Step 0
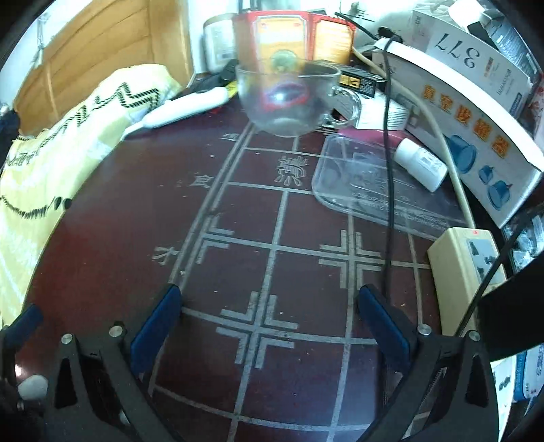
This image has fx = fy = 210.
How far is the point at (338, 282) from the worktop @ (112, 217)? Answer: 9.0 inches
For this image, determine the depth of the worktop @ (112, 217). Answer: 7.1 inches
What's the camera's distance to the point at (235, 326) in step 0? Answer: 4.9 inches
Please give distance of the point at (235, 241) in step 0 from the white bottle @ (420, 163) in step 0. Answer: 8.2 inches
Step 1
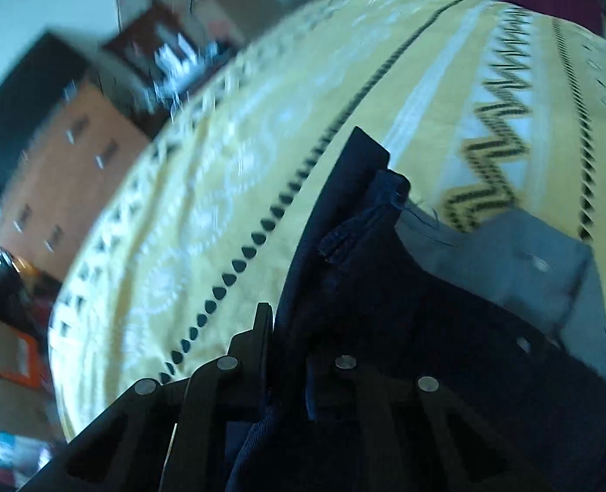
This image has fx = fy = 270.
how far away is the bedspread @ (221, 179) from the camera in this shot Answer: 14.4 inches
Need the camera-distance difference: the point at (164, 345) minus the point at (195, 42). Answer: -30.5 inches
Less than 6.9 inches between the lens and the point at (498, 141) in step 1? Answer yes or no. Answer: No
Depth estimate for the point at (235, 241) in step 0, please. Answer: 6.4 inches
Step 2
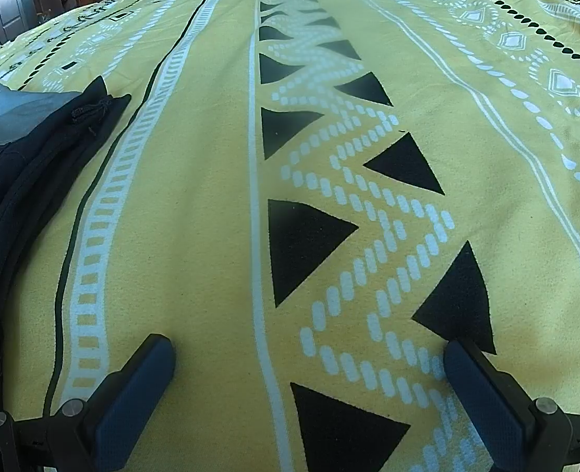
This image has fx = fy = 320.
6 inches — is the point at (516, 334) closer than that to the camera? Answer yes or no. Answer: Yes
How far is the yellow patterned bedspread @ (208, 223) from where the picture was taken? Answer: 4.9 inches
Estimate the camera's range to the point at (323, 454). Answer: 2.9 inches
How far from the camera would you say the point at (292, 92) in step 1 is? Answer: 16.0 inches
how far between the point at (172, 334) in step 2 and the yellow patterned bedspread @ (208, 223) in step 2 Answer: 1.8 inches
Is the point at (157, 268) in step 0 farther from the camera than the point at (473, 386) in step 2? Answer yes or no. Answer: Yes
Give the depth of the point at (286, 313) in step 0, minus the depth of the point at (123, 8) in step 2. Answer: -15.1 inches
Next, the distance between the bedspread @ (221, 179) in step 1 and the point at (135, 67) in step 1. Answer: 51.6 inches
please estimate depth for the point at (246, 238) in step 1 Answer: 11.8 inches
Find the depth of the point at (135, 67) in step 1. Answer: 38.9 inches
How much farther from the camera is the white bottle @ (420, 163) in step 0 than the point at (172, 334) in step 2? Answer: 3.2 inches
